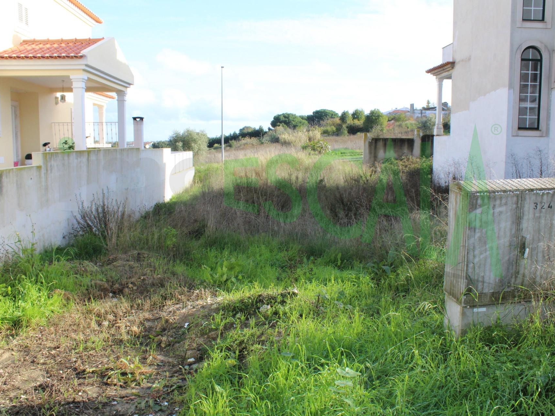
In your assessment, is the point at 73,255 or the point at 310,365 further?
the point at 73,255

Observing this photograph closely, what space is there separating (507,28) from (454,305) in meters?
9.73

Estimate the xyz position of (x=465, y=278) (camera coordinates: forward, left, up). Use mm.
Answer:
(3560, -1541, -579)

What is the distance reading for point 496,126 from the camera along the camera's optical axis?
37.0 feet

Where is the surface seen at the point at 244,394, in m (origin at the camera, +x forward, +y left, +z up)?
(3.01, 0.22, -1.28)

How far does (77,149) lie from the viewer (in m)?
11.2

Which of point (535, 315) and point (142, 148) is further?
point (142, 148)

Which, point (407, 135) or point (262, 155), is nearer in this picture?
point (262, 155)

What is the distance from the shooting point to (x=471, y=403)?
269cm

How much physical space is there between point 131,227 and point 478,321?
6.35 m

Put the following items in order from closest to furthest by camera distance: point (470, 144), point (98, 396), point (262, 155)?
point (98, 396) → point (470, 144) → point (262, 155)

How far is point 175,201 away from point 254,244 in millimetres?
6550

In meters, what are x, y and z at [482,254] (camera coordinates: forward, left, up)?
(3.57, -1.69, -0.39)

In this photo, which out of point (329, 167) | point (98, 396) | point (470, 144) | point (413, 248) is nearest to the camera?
point (98, 396)

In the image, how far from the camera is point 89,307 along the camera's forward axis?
195 inches

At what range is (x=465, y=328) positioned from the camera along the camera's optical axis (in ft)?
11.7

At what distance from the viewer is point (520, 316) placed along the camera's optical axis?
3.63 meters

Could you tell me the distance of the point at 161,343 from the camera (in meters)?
4.21

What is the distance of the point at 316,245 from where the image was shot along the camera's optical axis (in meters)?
7.64

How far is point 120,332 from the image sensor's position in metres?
4.41

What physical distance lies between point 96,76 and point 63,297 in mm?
8563

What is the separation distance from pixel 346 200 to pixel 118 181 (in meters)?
5.57

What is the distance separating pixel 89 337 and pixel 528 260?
406cm
